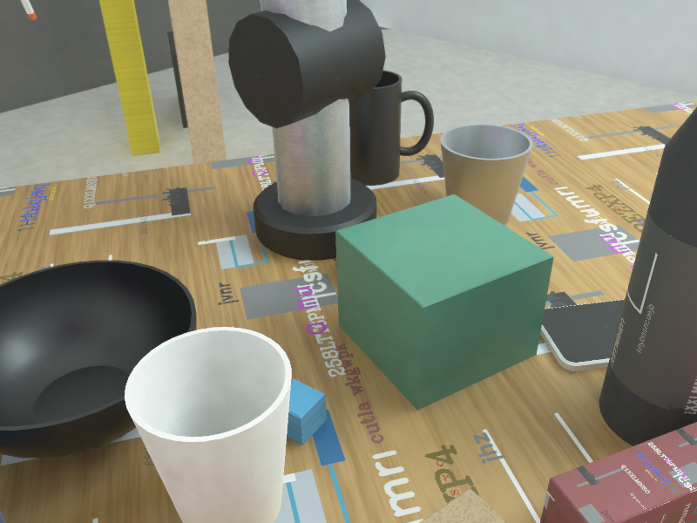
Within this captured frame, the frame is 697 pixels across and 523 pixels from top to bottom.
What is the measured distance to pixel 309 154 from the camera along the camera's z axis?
0.580m

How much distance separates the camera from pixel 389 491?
0.399m

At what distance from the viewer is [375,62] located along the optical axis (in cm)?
56.7

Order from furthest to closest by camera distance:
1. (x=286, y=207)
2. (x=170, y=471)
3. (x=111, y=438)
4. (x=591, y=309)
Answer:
(x=286, y=207), (x=591, y=309), (x=111, y=438), (x=170, y=471)

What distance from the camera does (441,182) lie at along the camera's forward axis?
745 millimetres

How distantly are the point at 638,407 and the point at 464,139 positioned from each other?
34.4 cm

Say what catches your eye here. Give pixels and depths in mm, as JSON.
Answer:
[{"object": "block", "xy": [305, 411], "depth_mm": 420}, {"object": "mug", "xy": [382, 131], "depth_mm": 708}, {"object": "cup", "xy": [213, 402], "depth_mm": 392}]

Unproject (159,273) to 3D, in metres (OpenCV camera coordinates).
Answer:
(-0.139, 0.009, 0.488)

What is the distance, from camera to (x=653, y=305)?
0.376 m

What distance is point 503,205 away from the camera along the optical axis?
63.8cm

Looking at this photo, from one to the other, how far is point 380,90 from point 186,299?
0.333 m

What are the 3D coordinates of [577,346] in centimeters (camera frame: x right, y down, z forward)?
(17.0, 6.3, 49.4)

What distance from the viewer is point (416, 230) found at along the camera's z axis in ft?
1.581

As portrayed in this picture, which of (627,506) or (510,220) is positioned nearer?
(627,506)

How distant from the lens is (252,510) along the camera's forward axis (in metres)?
0.354

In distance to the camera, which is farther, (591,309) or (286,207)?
(286,207)

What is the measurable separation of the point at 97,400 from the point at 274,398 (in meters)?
0.161

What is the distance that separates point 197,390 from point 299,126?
0.878 ft
